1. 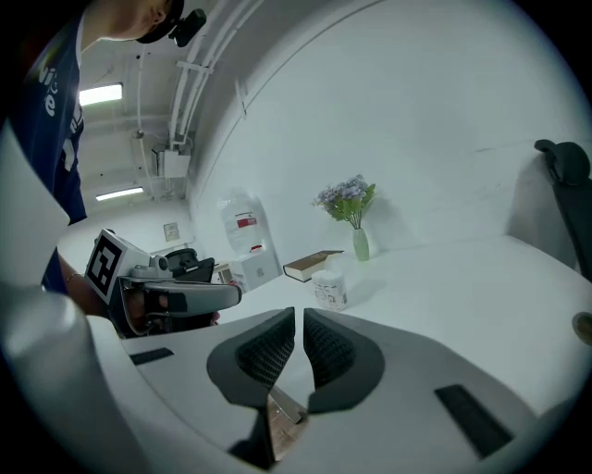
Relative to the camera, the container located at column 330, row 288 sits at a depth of 26.4 centimeters.
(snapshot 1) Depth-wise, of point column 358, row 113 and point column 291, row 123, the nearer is point column 358, row 113.
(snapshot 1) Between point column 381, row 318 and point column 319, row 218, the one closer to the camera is point column 381, row 318.
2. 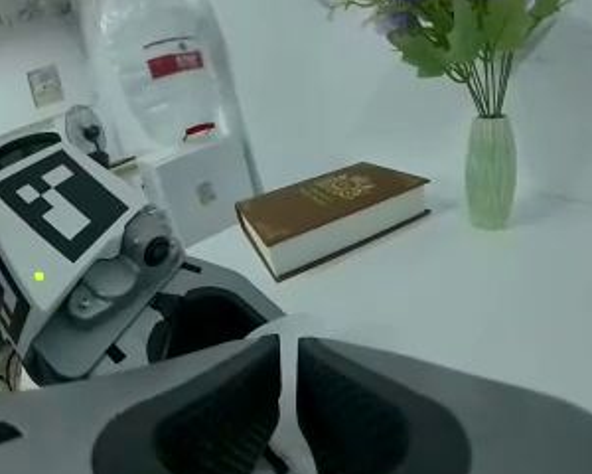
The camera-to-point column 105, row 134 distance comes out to 384.2 centimeters.
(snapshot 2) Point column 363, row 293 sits 28.6 centimeters from the camera.
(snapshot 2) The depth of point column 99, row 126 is 356.4 centimeters.
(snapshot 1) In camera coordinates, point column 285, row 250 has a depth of 104.3 centimeters.
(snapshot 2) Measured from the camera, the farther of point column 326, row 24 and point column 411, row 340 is point column 326, row 24.
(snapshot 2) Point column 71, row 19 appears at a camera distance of 340.7 centimeters.
